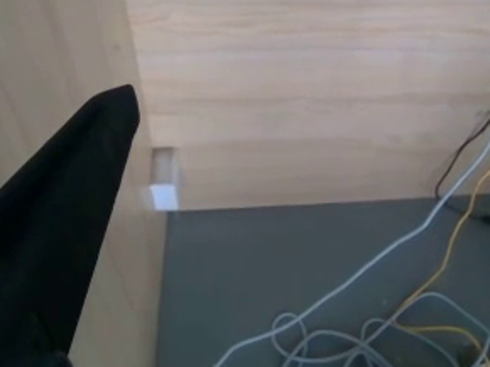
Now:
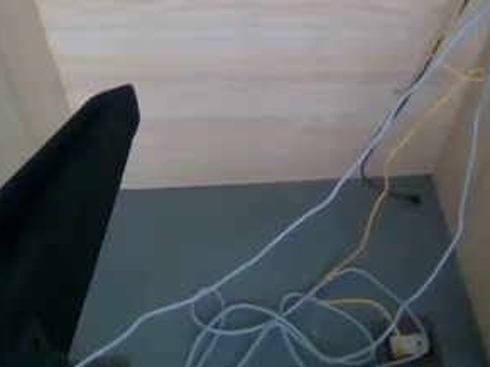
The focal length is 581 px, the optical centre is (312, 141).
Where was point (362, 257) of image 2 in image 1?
[441, 281]
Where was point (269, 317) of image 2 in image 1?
[352, 344]
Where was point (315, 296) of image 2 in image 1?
[397, 322]
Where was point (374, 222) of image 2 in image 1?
[449, 243]
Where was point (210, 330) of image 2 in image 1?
[294, 359]
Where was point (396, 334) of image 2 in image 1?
[485, 362]
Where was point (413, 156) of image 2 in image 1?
[486, 175]
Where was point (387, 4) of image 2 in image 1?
[486, 26]
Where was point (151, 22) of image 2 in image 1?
[245, 46]
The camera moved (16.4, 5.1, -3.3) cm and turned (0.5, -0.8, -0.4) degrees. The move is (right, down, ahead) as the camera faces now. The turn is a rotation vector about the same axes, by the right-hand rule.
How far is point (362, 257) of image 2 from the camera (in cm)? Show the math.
Same point in image 1: (441, 281)
Lens distortion: small
With the camera's turn undone = (441, 281) rotated by (-0.5, 0.8, 0.4) degrees = (449, 288)
Parallax in x = 449 - 362 = 87 px
Pixels from centre = 449 - 312 = 137 px
Depth = (focal length * move right - pixels from centre * move ahead) / parallax = (581 * 16.4 - 137 * (-3.3)) / 87 = (9528.4 - (-452.1)) / 87 = 9980.5 / 87 = 114.7 cm
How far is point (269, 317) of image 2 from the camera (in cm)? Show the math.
Same point in image 1: (352, 344)
Lens distortion: small
With the camera's turn undone = (352, 344) rotated by (-0.5, 0.8, 0.4) degrees = (359, 350)
Parallax in x = 359 - 269 = 90 px
Pixels from centre = 359 - 312 = 47 px
Depth = (focal length * move right - pixels from centre * move ahead) / parallax = (581 * 16.4 - 47 * (-3.3)) / 90 = (9528.4 - (-155.1)) / 90 = 9683.5 / 90 = 107.6 cm
